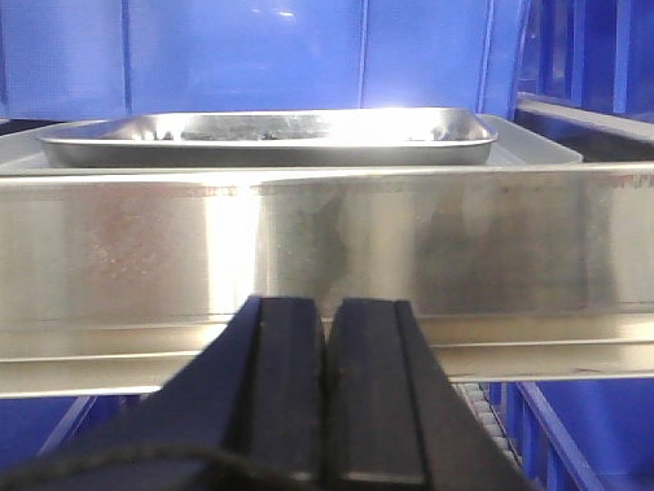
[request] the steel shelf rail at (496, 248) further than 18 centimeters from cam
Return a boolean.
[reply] true
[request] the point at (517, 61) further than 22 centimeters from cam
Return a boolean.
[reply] true
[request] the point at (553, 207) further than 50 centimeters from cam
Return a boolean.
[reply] false
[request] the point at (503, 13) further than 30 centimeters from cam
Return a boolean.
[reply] true
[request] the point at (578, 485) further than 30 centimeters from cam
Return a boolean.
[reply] true
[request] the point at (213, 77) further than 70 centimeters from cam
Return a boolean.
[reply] false
